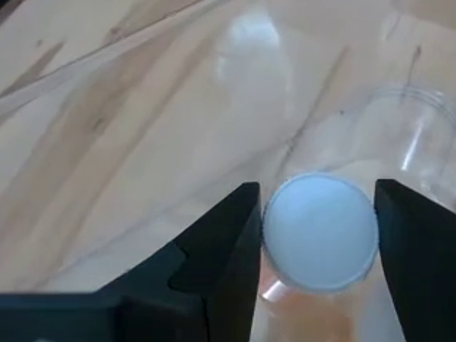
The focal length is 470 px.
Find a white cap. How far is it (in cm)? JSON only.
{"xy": [321, 218], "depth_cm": 10.6}
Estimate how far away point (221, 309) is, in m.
0.07
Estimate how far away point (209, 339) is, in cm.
6.1
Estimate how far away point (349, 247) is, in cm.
10.4
